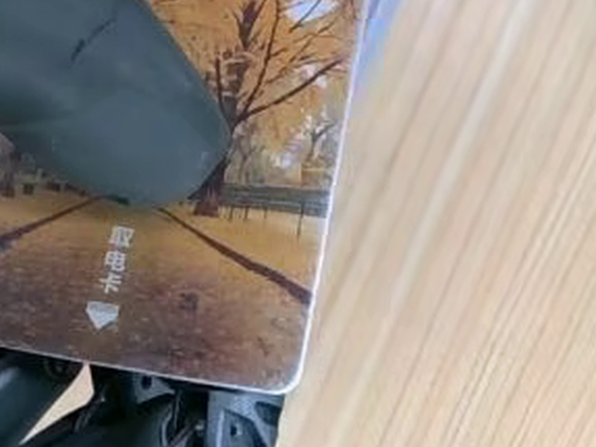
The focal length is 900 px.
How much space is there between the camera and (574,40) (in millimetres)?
251

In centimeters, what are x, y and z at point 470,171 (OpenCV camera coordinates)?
(4.4, -1.3, 24.4)

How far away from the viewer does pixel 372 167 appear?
23.2cm

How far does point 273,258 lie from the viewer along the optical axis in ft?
0.41

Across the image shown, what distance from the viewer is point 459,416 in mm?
253

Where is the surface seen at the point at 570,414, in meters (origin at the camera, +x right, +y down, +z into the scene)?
(0.079, 0.056, 0.268)

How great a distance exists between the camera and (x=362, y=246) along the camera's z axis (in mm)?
234

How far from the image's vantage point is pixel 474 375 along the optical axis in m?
0.25

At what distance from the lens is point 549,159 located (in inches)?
9.97

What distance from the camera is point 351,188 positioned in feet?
0.76

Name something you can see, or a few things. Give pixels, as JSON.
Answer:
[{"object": "card", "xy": [279, 102]}]
